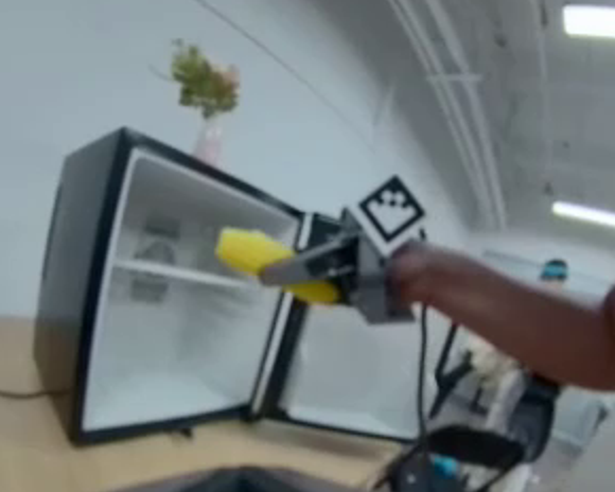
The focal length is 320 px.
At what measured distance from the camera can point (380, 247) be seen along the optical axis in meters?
0.33

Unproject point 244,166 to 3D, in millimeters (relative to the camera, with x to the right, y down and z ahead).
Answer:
(-279, -375, 1475)

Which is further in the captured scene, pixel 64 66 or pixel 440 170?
pixel 440 170

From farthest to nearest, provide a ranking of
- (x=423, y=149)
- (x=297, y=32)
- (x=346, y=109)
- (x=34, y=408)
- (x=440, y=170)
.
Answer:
(x=440, y=170) > (x=423, y=149) > (x=346, y=109) > (x=297, y=32) > (x=34, y=408)

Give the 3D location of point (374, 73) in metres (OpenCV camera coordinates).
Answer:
(0.524, -1.287, 2.367)

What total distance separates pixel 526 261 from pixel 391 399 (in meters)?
5.11

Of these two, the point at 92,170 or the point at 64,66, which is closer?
the point at 92,170

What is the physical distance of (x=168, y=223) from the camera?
65.2cm

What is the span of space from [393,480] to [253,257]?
128.2 centimetres

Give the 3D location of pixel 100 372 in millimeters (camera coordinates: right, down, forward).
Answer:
(-417, 250, 525)

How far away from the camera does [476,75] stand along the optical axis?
6.897ft

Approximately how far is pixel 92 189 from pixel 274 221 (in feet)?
1.22

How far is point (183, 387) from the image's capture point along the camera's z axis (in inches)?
23.91

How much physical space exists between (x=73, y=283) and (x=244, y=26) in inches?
58.59

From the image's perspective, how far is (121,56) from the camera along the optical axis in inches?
38.12

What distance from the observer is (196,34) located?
120.0cm

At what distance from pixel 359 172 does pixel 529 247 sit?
12.810ft

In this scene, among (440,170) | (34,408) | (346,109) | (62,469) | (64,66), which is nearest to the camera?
(62,469)

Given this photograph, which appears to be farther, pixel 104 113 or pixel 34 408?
pixel 104 113

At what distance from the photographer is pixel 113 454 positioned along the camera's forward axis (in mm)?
369

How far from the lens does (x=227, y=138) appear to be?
4.538 feet

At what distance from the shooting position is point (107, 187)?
1.172 feet

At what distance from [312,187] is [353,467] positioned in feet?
5.07
